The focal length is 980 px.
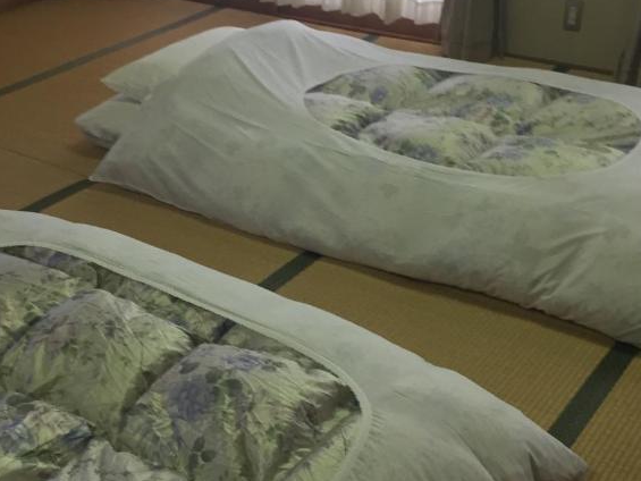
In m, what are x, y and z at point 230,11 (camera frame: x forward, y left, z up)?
(4.77, 0.43, 1.09)

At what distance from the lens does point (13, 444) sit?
157 cm

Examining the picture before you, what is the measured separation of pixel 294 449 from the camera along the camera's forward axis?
1.60 m

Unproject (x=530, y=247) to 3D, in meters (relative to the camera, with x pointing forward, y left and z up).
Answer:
(2.40, -0.51, -0.02)

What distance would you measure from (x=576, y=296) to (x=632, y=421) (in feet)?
1.18

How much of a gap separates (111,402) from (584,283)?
1.18 metres

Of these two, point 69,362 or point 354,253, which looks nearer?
point 69,362

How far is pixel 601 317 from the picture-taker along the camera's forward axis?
7.46ft

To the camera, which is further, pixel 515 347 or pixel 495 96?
pixel 495 96

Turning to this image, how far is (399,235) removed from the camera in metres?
2.53

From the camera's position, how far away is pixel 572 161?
2615mm

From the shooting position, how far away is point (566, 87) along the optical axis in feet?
10.1

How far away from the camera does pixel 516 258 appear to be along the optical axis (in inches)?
94.7

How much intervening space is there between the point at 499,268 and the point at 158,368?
986mm

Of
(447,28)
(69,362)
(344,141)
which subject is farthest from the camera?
(447,28)

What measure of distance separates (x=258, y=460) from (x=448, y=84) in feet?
6.10

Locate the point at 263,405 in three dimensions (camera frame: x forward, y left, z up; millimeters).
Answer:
(1642, 96, -279)

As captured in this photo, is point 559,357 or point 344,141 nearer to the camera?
point 559,357

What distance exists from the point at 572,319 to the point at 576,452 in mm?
445

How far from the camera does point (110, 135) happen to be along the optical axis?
3.25 m

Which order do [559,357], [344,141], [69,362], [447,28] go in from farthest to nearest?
[447,28], [344,141], [559,357], [69,362]

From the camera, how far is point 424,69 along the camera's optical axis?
3254 mm

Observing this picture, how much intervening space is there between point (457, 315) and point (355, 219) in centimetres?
39
